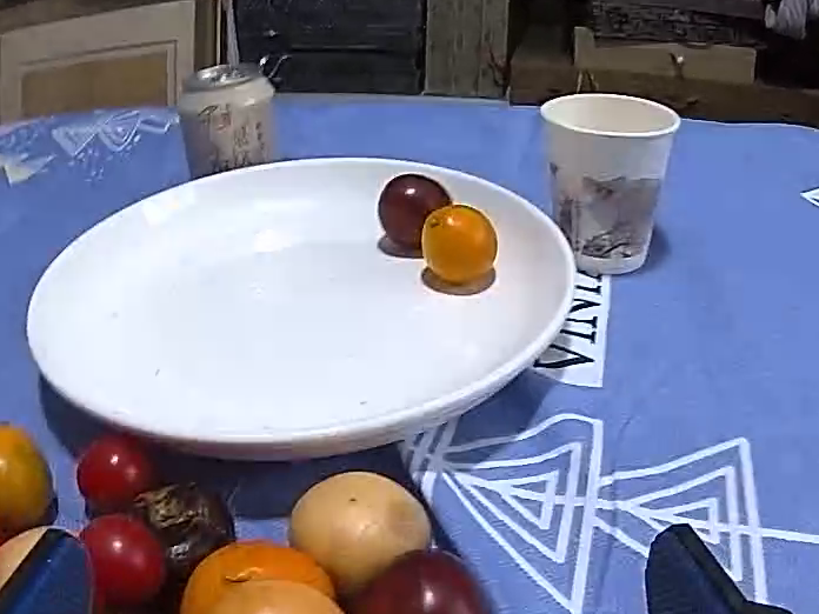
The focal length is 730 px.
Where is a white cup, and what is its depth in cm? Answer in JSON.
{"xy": [605, 145], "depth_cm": 33.0}
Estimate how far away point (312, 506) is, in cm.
22.0
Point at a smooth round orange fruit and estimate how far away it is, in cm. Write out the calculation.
Position in the image: (455, 240)
Edges: (458, 204), (458, 285)
Apparent size = 285 - 204 = 81 px
Real size: about 4.0 cm
Depth = focal length * real size / apparent size = 730 * 4.0 / 81 = 36.0 cm
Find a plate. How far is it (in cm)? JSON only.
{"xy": [239, 314], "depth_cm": 35.1}
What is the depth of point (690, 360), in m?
0.305
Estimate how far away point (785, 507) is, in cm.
22.8
